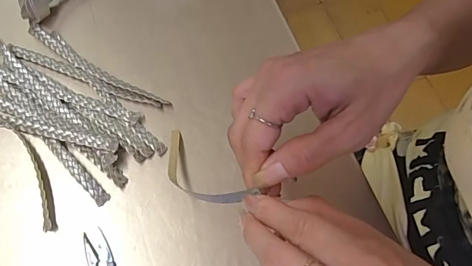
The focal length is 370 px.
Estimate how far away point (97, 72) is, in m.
0.40
